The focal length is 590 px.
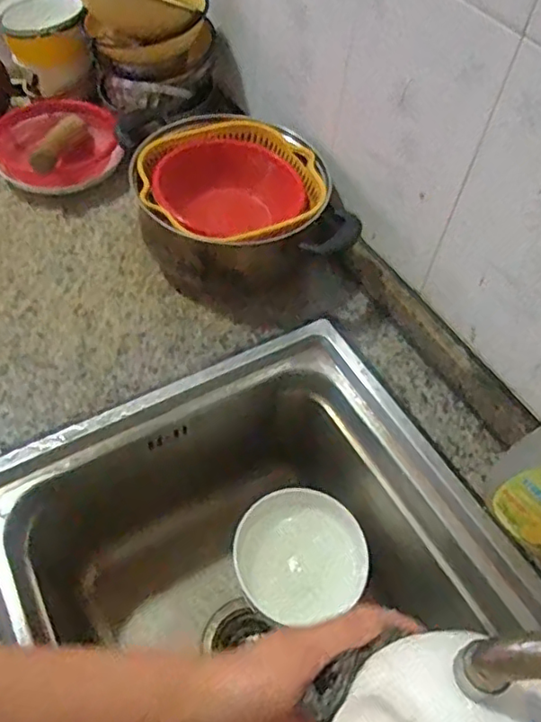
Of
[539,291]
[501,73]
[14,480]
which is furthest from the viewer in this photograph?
[14,480]

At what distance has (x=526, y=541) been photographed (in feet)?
1.828

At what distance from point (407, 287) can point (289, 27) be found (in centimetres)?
36.0

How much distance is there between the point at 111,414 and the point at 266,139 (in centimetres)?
42.1

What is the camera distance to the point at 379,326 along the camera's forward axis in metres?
0.727

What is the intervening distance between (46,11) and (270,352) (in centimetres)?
67.2

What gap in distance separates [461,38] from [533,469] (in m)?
0.377

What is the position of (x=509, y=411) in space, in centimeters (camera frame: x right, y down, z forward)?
(24.8, 5.2, 61.8)

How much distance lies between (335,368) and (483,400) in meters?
0.166

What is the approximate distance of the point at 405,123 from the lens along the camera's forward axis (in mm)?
598

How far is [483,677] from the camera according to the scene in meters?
0.277

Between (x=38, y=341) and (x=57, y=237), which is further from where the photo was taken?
(x=57, y=237)

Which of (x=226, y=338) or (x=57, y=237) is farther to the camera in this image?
(x=57, y=237)

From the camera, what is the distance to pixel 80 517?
2.535 ft

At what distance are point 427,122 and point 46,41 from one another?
1.932ft

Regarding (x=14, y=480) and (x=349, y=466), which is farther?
(x=349, y=466)

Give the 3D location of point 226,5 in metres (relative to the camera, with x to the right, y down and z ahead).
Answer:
(-0.066, -0.540, 0.867)

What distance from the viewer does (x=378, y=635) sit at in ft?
1.213

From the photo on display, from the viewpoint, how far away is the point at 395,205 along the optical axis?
2.167 feet

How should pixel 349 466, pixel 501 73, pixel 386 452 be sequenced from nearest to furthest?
pixel 501 73
pixel 386 452
pixel 349 466

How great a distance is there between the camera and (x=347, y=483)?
0.782 m

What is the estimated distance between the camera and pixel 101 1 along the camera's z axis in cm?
76.2

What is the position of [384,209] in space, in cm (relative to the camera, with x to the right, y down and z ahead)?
(13.4, -17.9, 68.3)
